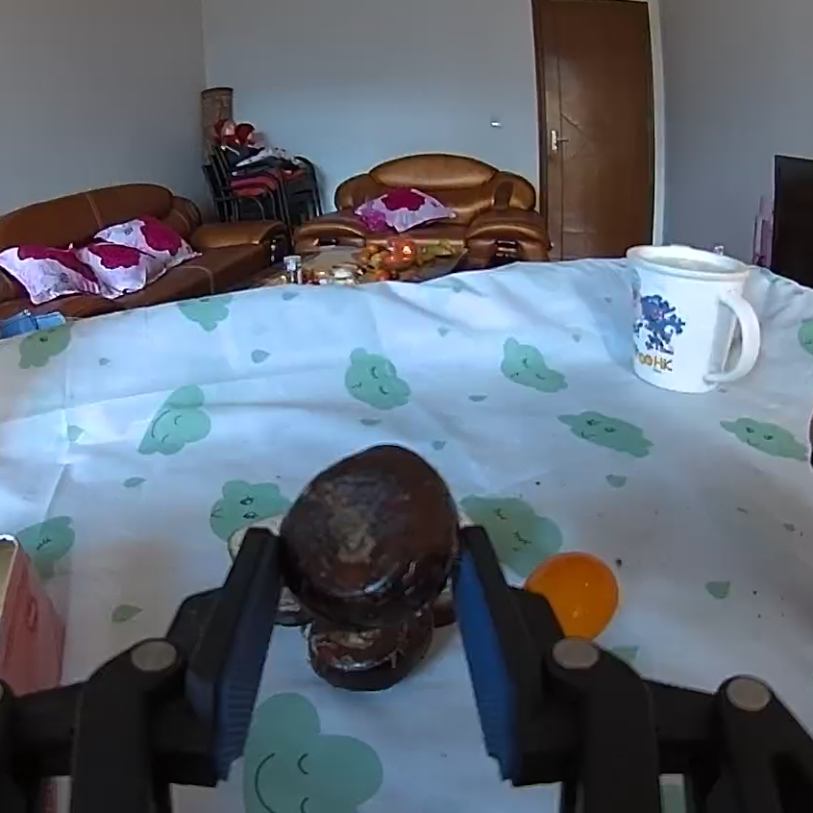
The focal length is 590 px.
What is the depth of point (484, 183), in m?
3.649
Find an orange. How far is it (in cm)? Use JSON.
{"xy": [576, 580], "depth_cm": 19.5}
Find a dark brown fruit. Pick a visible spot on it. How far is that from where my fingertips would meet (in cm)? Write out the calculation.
Where the fingertips would meet: pixel (364, 548), depth ≈ 13.1 cm
Dark brown fruit: pixel (368, 537), depth ≈ 10.8 cm
Ahead = object depth − fingertip depth = 10.8 − 13.1 = -2.3 cm
Right of the fingertips ≈ 0.1 cm
Down from the fingertips ≈ -0.8 cm
Straight-line distance = √(ahead² + right² + down²) = √((-2.3)² + 0.1² + (-0.8)²) = 2.4 cm
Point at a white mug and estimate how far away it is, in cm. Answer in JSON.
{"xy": [688, 295], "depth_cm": 36.4}
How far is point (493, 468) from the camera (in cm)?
31.8
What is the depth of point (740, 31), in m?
2.158
